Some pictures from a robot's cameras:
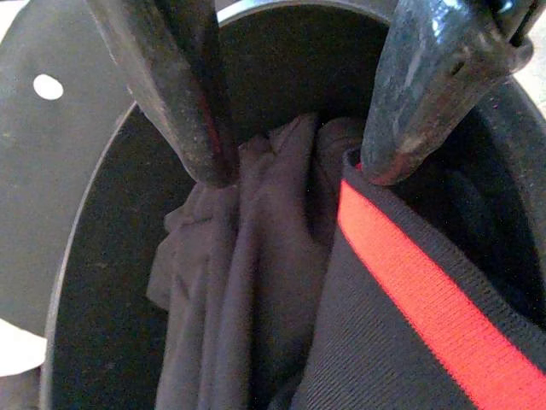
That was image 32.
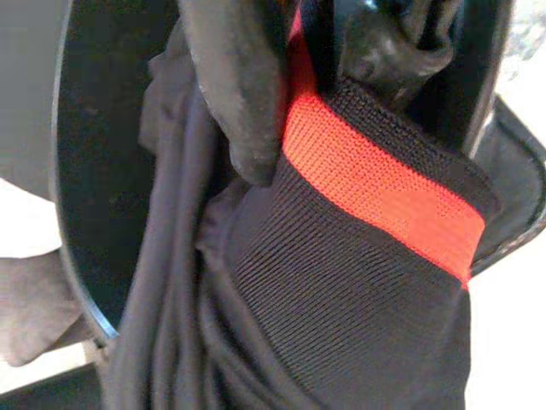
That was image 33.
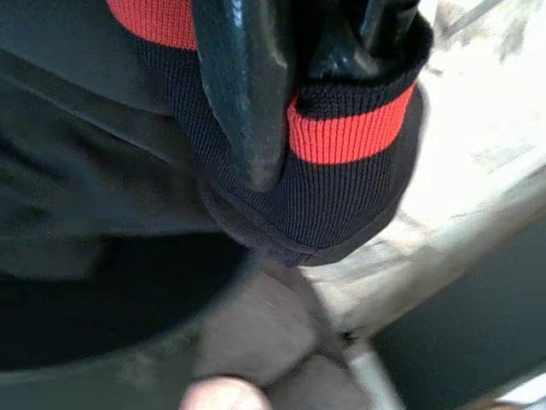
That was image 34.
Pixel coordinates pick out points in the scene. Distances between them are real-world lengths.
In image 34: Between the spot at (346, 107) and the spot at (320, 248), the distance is 4.5 centimetres.
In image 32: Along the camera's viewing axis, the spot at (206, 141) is 7.3 centimetres out.
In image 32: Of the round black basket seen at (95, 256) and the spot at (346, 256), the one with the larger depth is the round black basket seen at (95, 256).
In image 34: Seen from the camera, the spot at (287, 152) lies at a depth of 6.9 centimetres.
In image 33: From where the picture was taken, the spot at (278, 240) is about 7.5 centimetres away.
